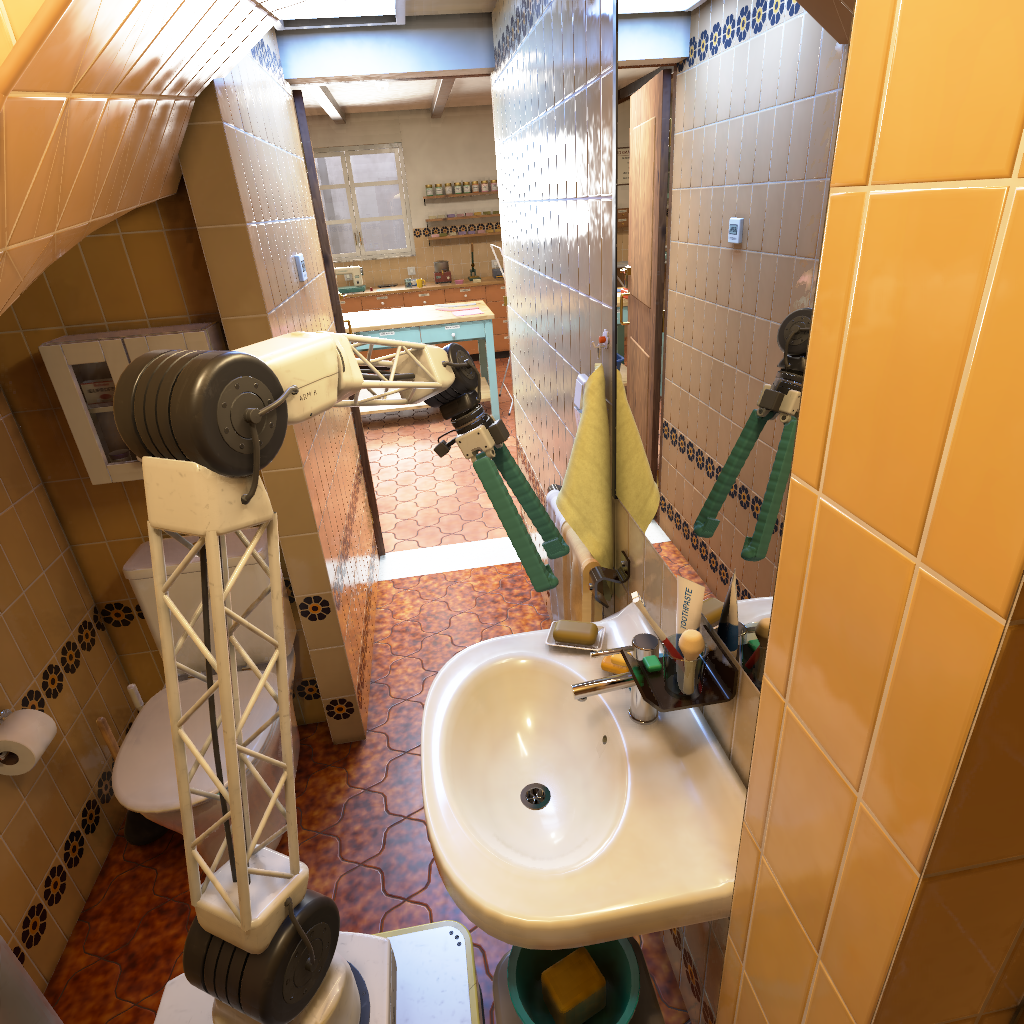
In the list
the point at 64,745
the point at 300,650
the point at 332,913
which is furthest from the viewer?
the point at 300,650

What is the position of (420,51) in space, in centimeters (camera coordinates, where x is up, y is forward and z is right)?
(162.5, 223.2, -32.3)

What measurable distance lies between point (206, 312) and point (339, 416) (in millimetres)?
888

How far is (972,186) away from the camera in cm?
30.7

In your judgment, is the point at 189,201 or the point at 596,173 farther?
the point at 189,201

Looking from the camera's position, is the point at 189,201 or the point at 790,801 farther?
the point at 189,201

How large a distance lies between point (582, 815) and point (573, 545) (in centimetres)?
63.1

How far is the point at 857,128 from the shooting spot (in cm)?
37.6

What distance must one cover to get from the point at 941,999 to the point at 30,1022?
0.856 metres

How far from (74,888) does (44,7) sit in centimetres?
195.2

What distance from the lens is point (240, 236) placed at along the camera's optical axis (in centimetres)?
145.2

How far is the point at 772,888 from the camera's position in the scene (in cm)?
62.3

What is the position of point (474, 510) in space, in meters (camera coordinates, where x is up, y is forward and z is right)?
(0.009, 3.692, -0.219)

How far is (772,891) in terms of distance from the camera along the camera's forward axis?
0.624 metres

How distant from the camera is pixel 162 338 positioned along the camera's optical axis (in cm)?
150.9

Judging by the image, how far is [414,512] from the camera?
3723 millimetres

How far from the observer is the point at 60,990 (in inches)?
59.22

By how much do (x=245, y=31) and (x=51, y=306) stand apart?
2.707ft

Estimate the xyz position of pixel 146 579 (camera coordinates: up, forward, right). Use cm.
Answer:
(-18.3, 171.0, -98.8)

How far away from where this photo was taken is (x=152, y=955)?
156.2 cm

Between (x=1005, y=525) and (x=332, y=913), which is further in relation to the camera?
(x=332, y=913)

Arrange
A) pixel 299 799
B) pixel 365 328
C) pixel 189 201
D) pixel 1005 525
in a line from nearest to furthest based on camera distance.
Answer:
pixel 1005 525 → pixel 189 201 → pixel 299 799 → pixel 365 328

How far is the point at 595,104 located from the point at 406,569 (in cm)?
231.1
